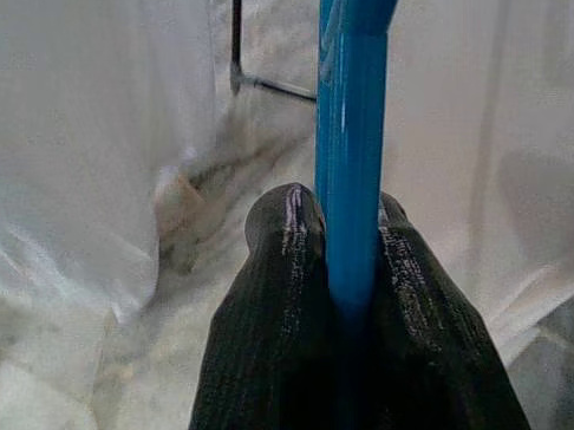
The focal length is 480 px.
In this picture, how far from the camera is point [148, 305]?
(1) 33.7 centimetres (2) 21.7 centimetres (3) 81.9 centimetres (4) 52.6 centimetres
3
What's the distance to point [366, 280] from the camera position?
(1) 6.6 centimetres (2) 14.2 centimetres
1
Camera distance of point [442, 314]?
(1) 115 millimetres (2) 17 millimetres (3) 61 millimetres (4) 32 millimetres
3
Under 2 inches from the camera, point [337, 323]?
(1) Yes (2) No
2
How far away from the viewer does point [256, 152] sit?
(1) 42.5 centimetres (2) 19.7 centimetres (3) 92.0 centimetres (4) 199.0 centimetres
3
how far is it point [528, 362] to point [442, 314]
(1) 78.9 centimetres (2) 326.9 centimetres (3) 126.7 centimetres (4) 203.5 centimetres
1
